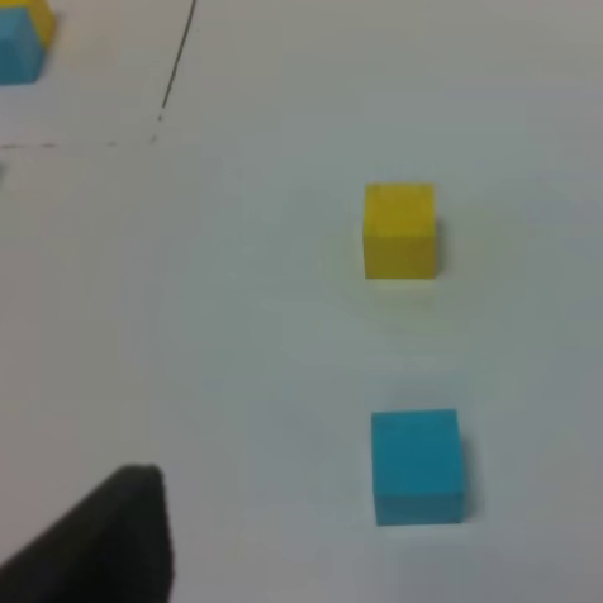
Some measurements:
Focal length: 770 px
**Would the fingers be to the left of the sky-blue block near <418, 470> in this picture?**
yes

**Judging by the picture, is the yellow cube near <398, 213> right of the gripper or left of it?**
right

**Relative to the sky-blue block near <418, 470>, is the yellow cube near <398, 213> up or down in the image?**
up

